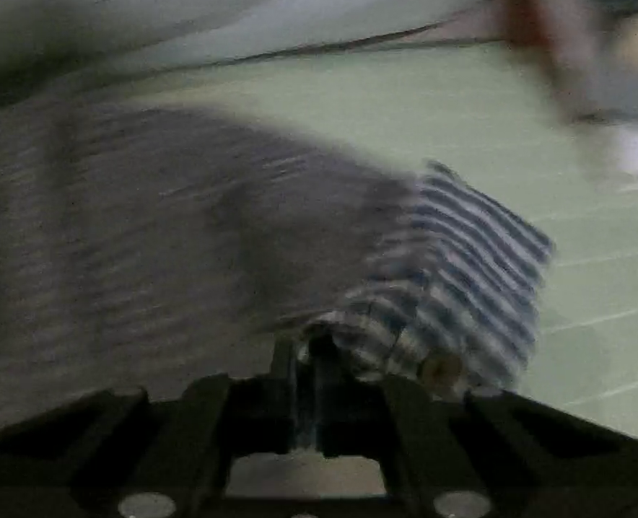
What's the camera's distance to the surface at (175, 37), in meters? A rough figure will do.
0.49
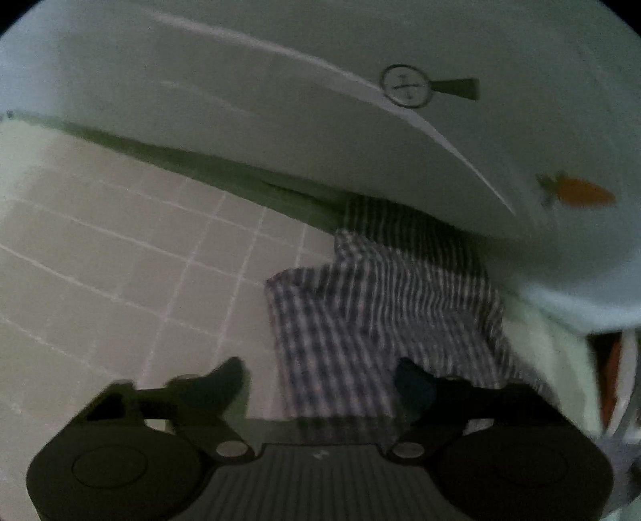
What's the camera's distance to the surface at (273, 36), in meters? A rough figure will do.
0.10
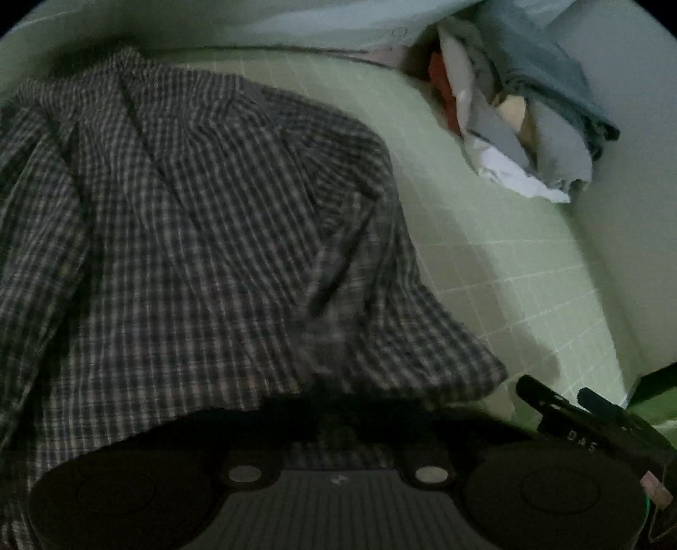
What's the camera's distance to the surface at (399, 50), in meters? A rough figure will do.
0.43
